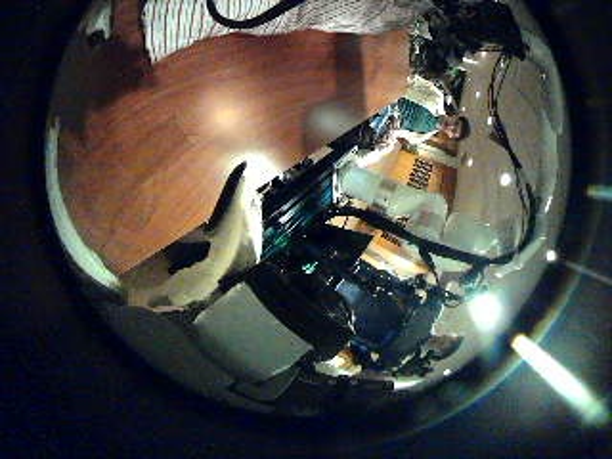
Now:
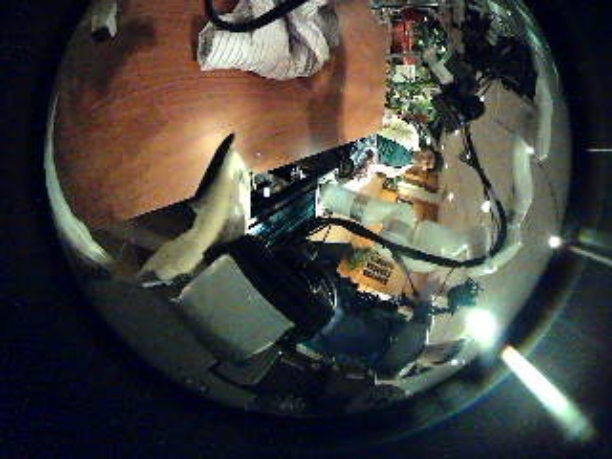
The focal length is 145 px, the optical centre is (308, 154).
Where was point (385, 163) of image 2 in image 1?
[408, 129]
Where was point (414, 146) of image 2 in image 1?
[438, 109]
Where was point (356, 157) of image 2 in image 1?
[377, 124]
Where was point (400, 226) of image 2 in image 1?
[430, 219]
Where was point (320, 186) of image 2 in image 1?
[337, 171]
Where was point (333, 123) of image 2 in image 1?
[352, 96]
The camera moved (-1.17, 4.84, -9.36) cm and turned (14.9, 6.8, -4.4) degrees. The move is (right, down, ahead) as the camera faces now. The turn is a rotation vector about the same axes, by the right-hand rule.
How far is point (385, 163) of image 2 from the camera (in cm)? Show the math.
Same point in image 1: (408, 129)
Lens distortion: too large to triangulate
Depth by eye ≈ 127.5 cm
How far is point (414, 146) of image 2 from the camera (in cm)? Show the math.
Same point in image 1: (438, 109)
Lens distortion: too large to triangulate
Depth by eye ≈ 110.0 cm
